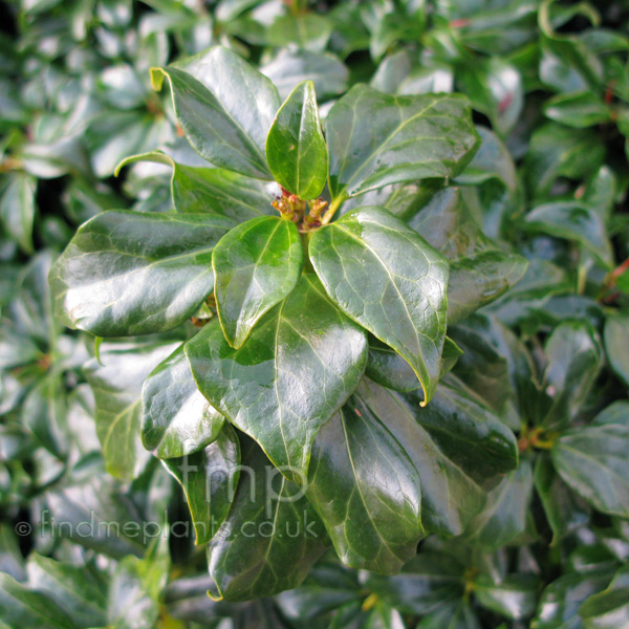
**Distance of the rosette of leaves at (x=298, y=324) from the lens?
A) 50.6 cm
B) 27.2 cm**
B

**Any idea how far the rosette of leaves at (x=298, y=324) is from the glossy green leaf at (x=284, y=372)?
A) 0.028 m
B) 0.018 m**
B

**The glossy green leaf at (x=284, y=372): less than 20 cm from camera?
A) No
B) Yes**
A

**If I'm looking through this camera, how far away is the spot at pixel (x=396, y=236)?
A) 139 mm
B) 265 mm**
B

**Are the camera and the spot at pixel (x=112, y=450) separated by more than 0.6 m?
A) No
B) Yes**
A

